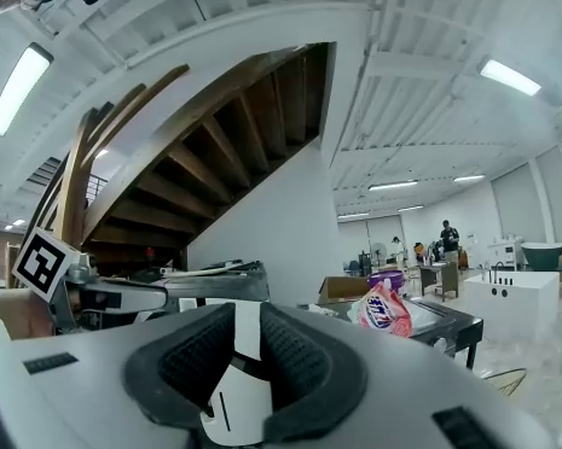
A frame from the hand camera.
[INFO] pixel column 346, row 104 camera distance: 1428 millimeters.
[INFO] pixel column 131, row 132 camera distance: 1107 millimeters.
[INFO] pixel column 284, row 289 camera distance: 1886 millimeters.
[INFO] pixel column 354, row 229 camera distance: 5522 millimeters.
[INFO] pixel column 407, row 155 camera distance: 2927 millimeters.
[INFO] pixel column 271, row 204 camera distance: 2000 millimeters.
